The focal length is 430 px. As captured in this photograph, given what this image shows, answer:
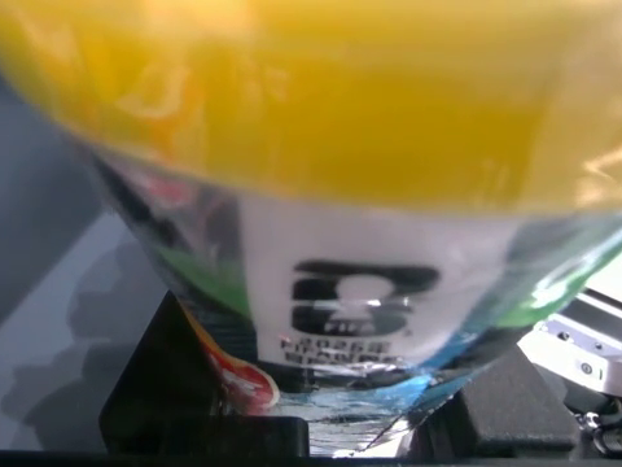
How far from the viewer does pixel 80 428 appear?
20.1 cm

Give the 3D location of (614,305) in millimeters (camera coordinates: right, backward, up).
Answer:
(260, -385, -62)

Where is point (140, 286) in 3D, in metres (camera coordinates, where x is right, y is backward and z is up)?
(-0.099, -0.243, -0.030)

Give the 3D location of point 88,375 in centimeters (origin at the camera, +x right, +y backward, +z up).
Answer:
(-11.6, -21.4, -7.4)

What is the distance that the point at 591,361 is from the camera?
359 mm

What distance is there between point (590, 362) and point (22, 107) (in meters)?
0.476

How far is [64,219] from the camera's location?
0.835ft

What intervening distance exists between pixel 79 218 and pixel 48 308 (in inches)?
2.33

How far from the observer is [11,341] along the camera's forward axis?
0.704 ft

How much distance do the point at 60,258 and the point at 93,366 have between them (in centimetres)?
7.0

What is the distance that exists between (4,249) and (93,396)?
0.106 metres

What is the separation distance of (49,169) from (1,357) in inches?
4.87

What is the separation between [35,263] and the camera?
0.238m

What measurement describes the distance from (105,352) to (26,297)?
0.057 metres

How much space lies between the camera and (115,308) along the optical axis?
234mm

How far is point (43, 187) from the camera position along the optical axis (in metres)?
0.263

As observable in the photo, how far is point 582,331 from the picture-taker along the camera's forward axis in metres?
0.377

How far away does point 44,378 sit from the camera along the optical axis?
209 millimetres
